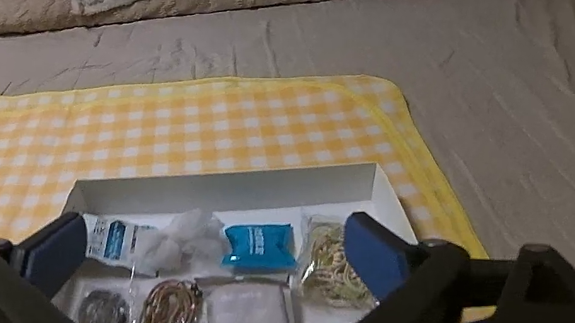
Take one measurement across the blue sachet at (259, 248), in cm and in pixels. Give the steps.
True size: about 5.9 cm
Endpoints: (231, 249), (294, 247)
Apparent size = sqrt((294 - 231)^2 + (249 - 247)^2) = 63 px
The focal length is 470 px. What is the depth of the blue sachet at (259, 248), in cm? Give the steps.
Distance = focal length * true size / apparent size = 470 * 5.9 / 63 = 44.0 cm
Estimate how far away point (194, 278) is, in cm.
38.2
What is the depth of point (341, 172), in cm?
46.2
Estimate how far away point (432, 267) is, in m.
0.078
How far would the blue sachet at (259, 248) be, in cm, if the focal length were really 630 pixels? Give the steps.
Distance = focal length * true size / apparent size = 630 * 5.9 / 63 = 59.0 cm
